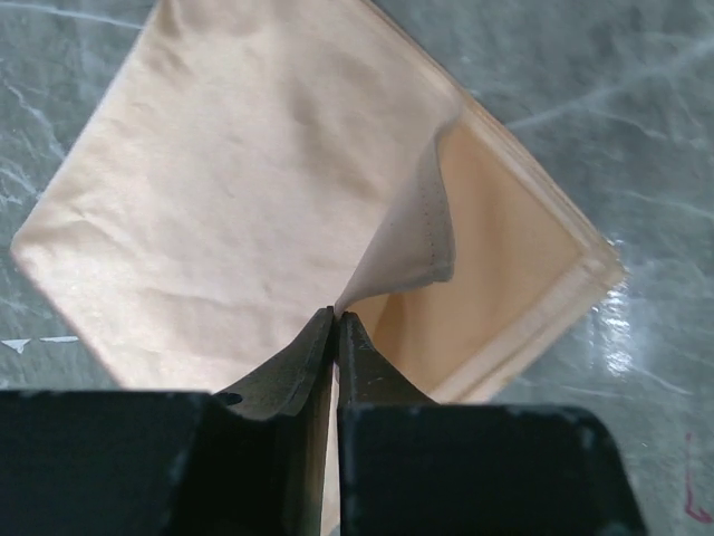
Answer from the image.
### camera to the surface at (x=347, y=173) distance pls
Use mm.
207 mm

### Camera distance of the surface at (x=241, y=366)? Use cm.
24 cm

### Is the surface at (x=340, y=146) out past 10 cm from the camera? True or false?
True

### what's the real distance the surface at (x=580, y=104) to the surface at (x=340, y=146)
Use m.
0.10 m

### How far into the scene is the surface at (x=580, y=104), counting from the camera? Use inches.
7 in

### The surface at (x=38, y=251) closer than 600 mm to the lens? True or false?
True

